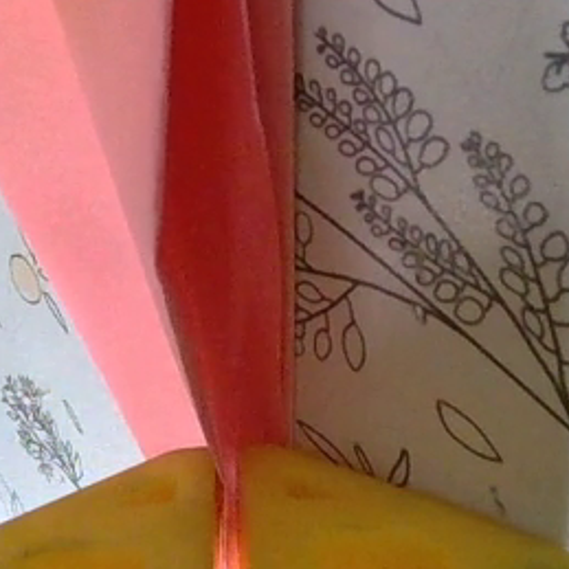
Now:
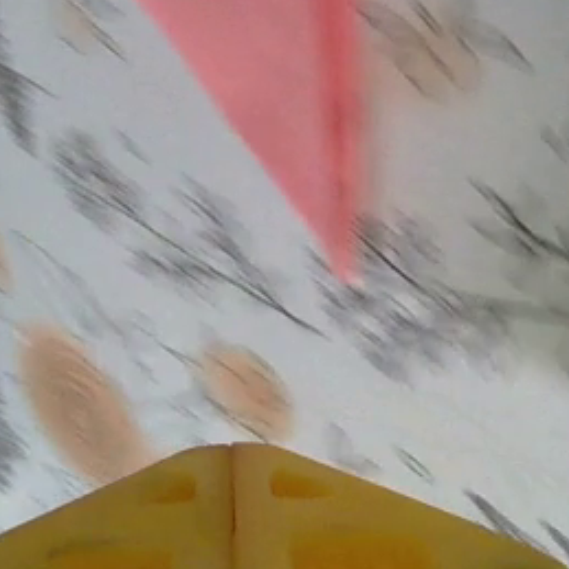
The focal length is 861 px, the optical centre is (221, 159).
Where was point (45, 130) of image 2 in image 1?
out of view
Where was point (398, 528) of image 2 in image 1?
on the gripper
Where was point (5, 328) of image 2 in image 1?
out of view
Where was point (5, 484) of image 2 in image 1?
out of view
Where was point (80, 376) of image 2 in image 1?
out of view
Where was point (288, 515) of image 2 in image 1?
on the gripper
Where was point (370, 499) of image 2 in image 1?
on the gripper
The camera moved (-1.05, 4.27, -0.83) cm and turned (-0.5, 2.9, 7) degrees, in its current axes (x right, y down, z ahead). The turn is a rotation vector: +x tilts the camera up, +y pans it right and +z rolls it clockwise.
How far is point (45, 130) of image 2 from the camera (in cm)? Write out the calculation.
In image 1: out of view, so can't triangulate
Depth by eye ≈ 15.4 cm
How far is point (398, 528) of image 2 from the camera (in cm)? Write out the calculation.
In image 1: it moves with the camera, so can't triangulate
Depth by eye ≈ 7.1 cm
